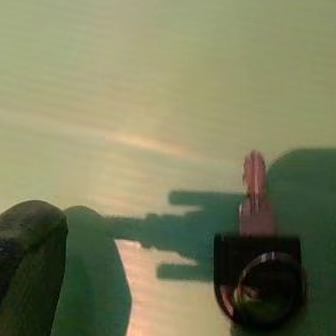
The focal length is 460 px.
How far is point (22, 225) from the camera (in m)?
0.082
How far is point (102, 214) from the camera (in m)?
0.115
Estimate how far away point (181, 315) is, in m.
0.102
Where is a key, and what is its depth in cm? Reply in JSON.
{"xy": [256, 251], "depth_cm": 9.6}
